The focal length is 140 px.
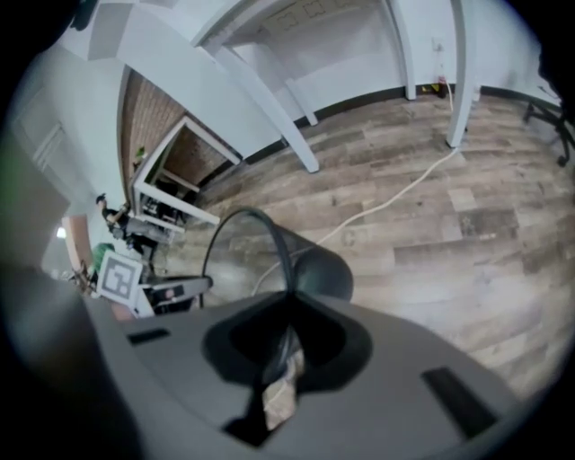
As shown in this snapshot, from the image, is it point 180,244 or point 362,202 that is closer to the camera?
point 362,202

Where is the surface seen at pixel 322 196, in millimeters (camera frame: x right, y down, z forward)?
(157, -155, 646)

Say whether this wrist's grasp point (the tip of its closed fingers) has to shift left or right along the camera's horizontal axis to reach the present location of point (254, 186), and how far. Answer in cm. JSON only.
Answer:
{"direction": "left", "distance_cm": 27.2}

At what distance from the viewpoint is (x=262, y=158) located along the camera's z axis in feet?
3.597

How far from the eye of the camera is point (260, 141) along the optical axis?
94.0 centimetres

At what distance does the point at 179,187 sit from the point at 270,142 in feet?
7.079

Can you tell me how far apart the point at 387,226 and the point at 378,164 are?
0.311 meters

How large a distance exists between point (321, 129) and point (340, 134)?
190 mm

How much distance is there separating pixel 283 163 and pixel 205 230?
1.034 m

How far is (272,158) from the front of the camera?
1.020 m

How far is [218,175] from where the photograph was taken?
1.627m

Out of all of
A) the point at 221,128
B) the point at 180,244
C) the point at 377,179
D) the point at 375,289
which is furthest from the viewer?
the point at 180,244

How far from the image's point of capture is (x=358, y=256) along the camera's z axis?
46.7 centimetres

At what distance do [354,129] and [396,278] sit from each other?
0.834 metres

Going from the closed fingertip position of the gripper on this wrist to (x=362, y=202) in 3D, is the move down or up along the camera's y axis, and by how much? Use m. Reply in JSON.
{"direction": "up", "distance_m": 0.159}

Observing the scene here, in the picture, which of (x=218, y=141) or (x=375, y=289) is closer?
(x=375, y=289)

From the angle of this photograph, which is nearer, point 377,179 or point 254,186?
point 377,179

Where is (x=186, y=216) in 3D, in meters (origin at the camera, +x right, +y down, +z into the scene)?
(-1.728, -0.176, 1.911)

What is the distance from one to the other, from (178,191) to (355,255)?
10.023 feet

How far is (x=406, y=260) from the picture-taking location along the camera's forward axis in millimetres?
368

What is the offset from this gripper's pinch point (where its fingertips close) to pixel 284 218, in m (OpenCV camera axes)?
(-0.025, -0.101, 0.620)

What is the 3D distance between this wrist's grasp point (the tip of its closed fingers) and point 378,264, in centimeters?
45.4

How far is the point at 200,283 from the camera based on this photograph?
205 mm

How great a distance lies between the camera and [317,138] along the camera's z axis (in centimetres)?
82.0

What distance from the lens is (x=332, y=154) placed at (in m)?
0.702

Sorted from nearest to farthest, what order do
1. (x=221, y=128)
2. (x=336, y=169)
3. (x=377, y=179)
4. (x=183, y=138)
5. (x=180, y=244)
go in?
(x=377, y=179) < (x=336, y=169) < (x=221, y=128) < (x=183, y=138) < (x=180, y=244)

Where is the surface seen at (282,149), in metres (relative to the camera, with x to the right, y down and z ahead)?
(-0.062, -0.625, 0.988)
